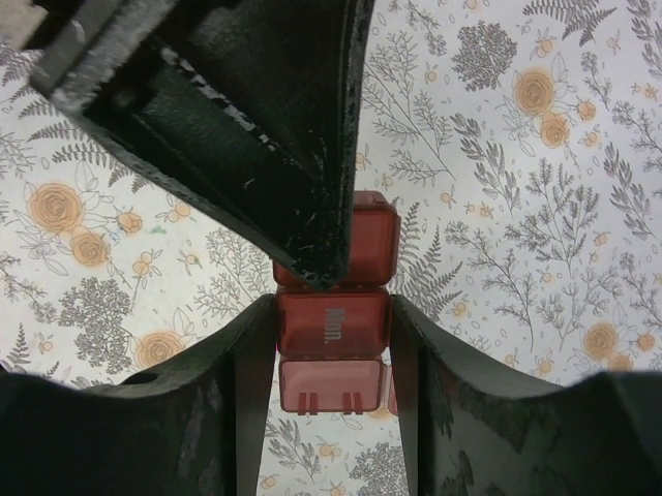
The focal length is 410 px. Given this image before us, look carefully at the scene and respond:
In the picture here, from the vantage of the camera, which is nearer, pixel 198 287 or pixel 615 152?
pixel 198 287

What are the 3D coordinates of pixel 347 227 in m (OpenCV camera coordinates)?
(0.003, -0.007, 0.115)

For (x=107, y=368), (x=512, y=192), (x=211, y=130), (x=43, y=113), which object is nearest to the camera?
(x=211, y=130)

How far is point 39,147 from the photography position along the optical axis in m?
0.317

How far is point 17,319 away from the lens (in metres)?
0.331

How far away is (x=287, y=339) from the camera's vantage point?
0.138 m

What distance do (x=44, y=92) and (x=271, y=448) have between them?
37.3 centimetres

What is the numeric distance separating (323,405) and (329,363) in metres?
0.020

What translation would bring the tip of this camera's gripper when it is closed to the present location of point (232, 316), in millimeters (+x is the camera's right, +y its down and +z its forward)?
(-89, 37, 208)

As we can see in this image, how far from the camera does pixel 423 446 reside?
0.089 metres

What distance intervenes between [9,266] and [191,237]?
145 millimetres

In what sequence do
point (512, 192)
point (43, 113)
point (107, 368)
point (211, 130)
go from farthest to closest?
point (512, 192) → point (107, 368) → point (43, 113) → point (211, 130)

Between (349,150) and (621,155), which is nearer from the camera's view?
(349,150)

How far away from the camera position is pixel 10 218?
0.320 m

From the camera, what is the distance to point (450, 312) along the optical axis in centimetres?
38.9

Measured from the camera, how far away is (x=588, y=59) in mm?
376

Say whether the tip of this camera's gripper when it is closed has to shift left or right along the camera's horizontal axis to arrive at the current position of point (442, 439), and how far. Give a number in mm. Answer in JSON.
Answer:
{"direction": "right", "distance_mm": 21}

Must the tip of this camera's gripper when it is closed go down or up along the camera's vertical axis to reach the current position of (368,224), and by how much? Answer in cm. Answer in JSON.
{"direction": "up", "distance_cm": 2.8}

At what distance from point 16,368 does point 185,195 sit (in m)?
0.351

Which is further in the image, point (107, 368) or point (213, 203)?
point (107, 368)

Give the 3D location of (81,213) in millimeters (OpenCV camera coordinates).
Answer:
(-207, -32, 328)

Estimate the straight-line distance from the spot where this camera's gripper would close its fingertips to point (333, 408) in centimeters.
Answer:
3.9

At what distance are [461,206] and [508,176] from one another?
54 millimetres

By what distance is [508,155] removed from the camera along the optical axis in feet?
1.235

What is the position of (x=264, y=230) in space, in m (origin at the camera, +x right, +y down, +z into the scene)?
(-0.019, -0.006, 0.111)

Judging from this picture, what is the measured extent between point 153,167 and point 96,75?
2.1 cm

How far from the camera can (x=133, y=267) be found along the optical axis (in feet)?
1.114
